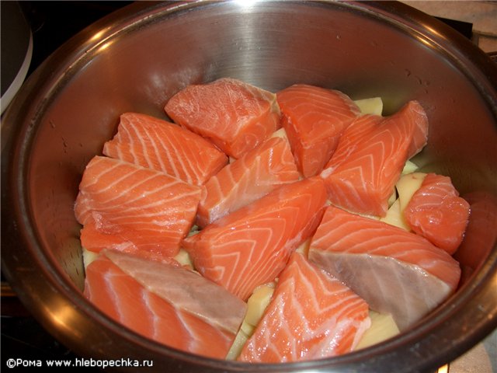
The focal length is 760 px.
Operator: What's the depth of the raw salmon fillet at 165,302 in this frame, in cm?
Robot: 34.9 cm
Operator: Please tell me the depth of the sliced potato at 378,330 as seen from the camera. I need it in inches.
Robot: 14.3 in
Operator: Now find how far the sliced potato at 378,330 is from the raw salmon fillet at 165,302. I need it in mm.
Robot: 103 mm
